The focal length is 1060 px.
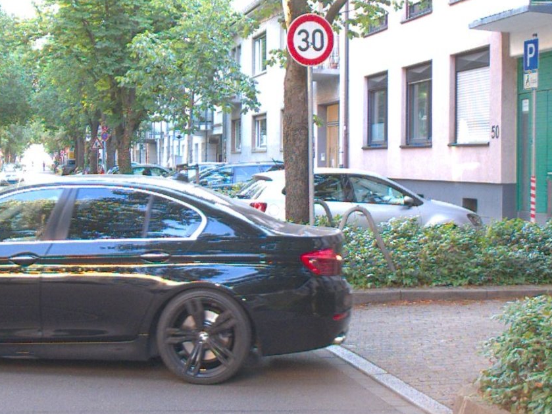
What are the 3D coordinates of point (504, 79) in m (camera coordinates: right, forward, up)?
(4.52, 21.52, 2.41)

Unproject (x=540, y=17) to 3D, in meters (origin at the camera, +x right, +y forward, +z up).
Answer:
(4.74, 19.51, 3.26)

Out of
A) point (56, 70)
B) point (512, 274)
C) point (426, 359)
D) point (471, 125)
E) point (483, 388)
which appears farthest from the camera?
point (56, 70)

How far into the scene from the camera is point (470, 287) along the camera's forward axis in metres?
12.3

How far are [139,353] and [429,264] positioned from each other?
6100 millimetres

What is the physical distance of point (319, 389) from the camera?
7.69 meters

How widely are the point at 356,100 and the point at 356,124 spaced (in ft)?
2.25

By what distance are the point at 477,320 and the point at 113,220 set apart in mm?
4007

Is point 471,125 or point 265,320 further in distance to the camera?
point 471,125

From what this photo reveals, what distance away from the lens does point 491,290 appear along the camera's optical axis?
1233 cm

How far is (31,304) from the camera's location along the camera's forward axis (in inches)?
302

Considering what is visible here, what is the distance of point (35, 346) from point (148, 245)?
112 centimetres

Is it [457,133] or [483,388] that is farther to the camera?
[457,133]

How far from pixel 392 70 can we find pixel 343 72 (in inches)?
178

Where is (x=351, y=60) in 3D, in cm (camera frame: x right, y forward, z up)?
(220, 3151, 411)

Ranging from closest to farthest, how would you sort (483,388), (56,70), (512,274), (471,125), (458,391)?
(483,388)
(458,391)
(512,274)
(471,125)
(56,70)

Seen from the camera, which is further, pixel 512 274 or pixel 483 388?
pixel 512 274

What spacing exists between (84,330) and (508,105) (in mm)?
15336

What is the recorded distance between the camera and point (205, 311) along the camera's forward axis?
305 inches

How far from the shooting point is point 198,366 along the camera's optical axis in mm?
7647

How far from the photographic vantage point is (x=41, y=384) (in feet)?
24.3

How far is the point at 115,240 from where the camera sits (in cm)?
770

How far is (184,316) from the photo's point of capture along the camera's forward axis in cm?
796
